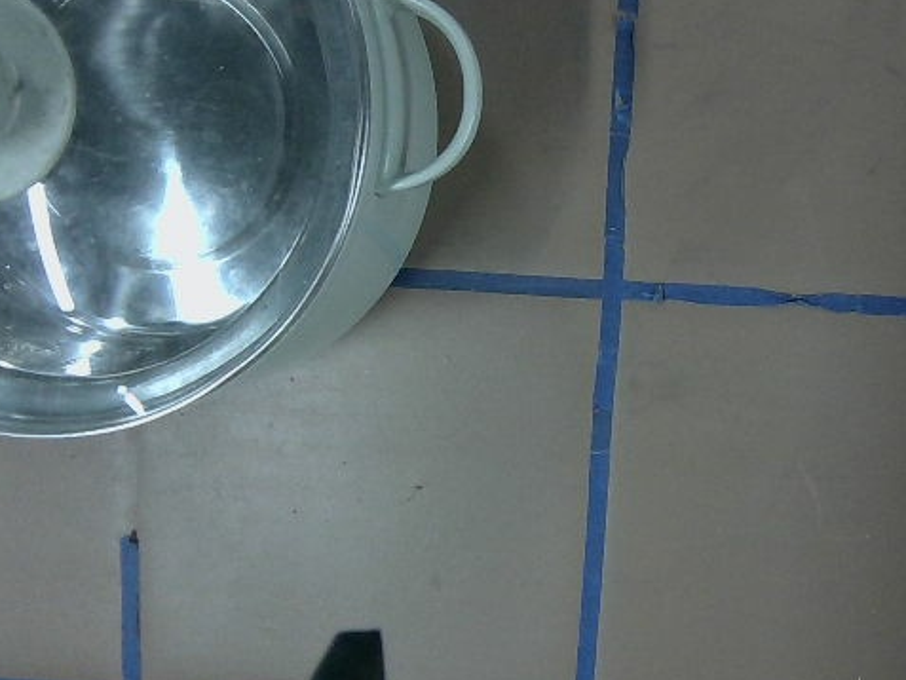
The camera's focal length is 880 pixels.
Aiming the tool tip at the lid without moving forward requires 19.7 cm to the left and 13.5 cm up.
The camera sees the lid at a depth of 39.6 cm.
